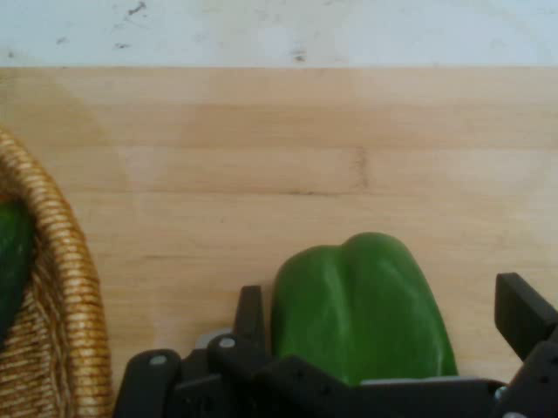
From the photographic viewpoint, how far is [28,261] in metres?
0.225

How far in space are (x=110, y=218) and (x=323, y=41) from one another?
14.5 cm

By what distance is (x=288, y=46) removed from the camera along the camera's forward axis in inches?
11.21

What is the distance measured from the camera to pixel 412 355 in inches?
6.68

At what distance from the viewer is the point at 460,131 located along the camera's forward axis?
0.870 feet

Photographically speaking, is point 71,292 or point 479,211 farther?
point 479,211

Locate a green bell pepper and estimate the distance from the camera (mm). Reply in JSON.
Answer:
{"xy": [362, 305], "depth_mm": 179}

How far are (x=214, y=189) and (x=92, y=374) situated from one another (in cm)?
11.9

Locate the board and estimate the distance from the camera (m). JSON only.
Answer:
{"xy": [262, 157], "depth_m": 0.264}

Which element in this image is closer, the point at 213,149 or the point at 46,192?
the point at 46,192

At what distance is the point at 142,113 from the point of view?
27.4 cm

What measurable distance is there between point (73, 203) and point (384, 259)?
157 millimetres

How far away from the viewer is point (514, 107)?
0.268 meters

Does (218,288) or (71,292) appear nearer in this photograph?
(71,292)

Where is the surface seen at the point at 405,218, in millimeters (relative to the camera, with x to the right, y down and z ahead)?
(60, 5, 252)

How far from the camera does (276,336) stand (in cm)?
18.2

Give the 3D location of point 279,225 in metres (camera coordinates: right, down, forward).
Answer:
(0.000, 0.008, 0.252)

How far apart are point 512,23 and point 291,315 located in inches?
8.22

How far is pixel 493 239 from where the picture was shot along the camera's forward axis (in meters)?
0.247
